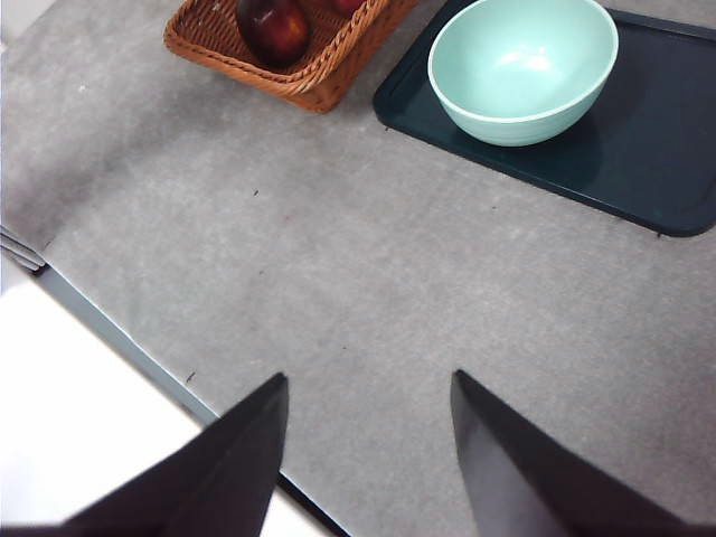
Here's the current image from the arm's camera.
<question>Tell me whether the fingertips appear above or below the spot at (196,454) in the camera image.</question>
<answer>above</answer>
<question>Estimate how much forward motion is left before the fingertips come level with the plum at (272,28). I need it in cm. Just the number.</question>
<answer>38.1</answer>
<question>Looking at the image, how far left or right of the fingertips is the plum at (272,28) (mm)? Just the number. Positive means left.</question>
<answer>82</answer>
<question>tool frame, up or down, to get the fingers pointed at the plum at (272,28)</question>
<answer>up</answer>
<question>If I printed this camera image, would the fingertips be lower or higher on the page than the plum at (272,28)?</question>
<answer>lower</answer>
